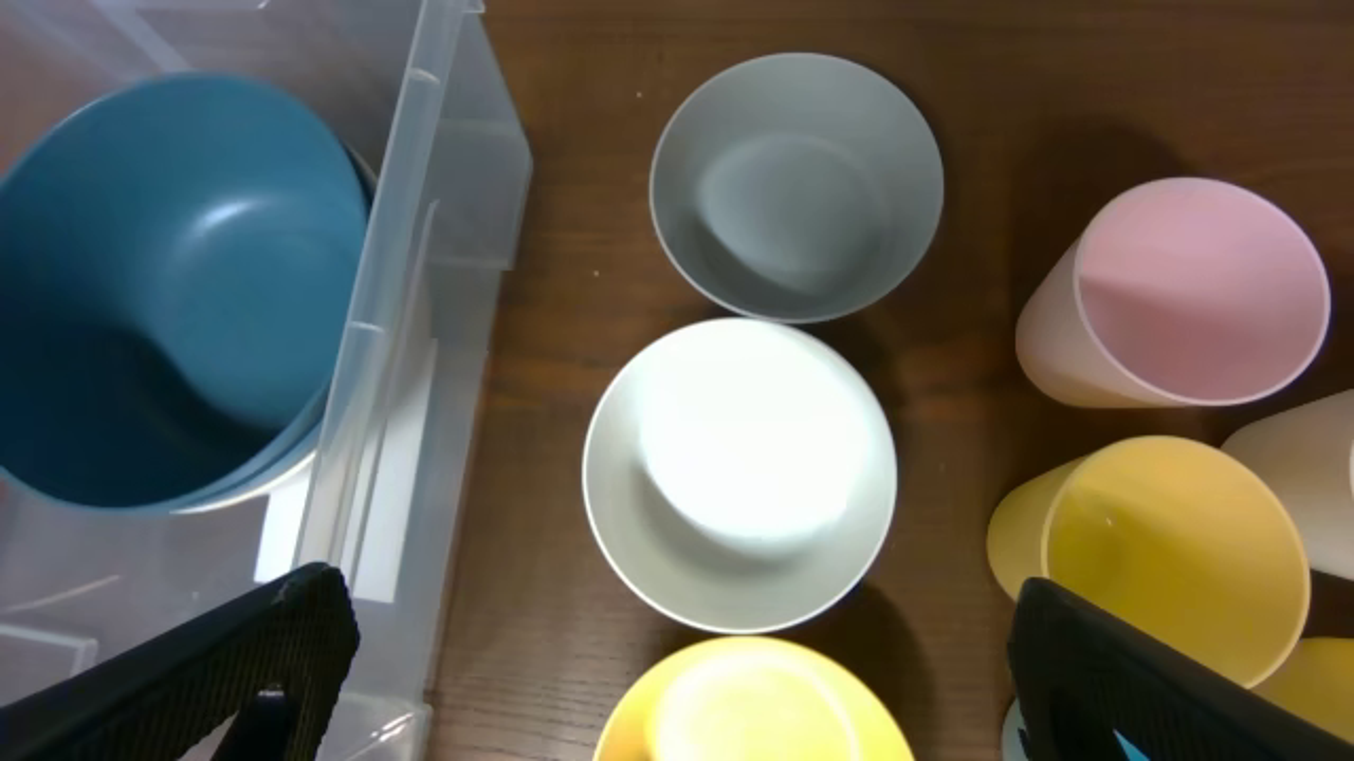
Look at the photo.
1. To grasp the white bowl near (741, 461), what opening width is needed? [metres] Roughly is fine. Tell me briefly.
Roughly 0.12 m.
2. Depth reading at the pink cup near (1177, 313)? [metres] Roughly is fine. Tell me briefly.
Roughly 0.27 m from the viewpoint.
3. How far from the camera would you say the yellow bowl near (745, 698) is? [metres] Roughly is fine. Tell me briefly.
Estimated at 0.29 m.
